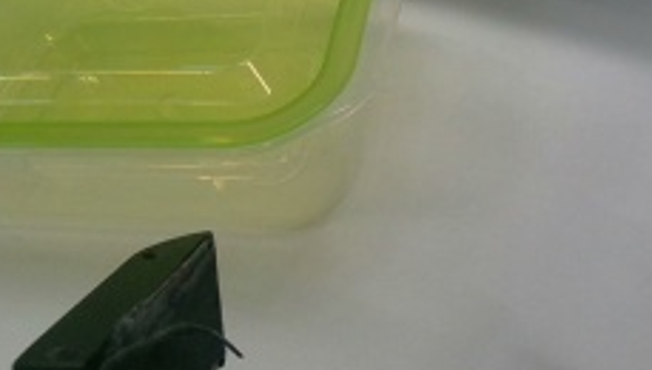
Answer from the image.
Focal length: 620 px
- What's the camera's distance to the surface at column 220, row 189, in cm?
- 18.4 cm
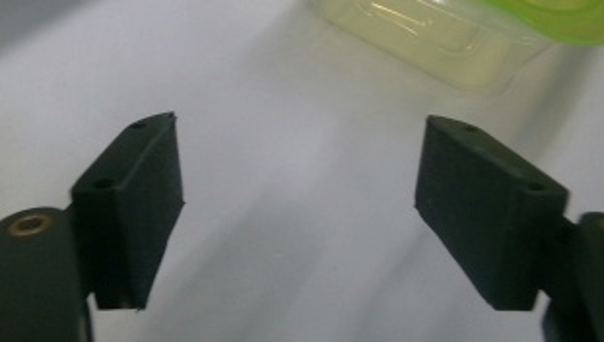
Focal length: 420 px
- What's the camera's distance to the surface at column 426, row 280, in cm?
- 13.3 cm
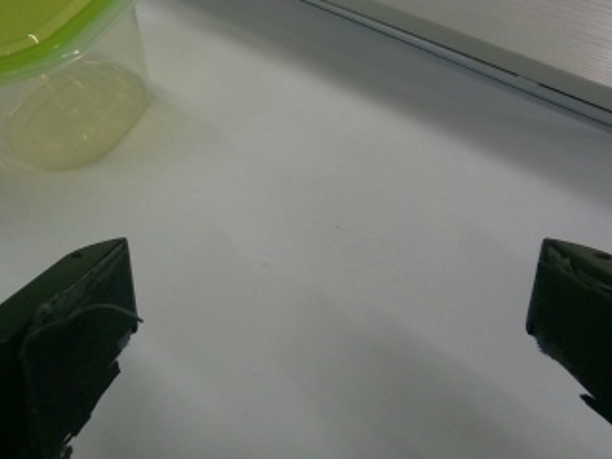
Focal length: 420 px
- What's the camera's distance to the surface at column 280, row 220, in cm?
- 16.4 cm
